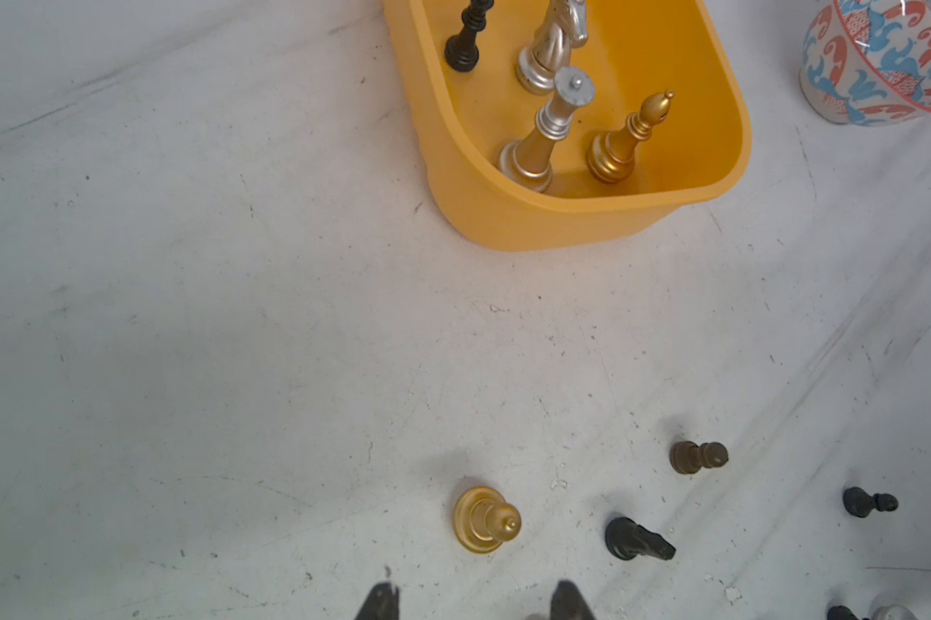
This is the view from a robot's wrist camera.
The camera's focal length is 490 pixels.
(1) Suppose wrapping paper unrolled sideways across the frame reached the boxed gold bishop first and the black king second. Which edge, right or left, did it start at?
Solution: Right
(2) If this image were projected onto a see-through screen, is the boxed gold bishop on the left or right for viewers behind the screen?
Solution: Left
(3) If the items were listed from top to bottom as they appear in the image, would the black king come after the boxed gold bishop?
Solution: No
(4) In pixel coordinates where y counts downward from the top row, which of the boxed gold bishop or the silver knight has the smaller y value?
Solution: The silver knight
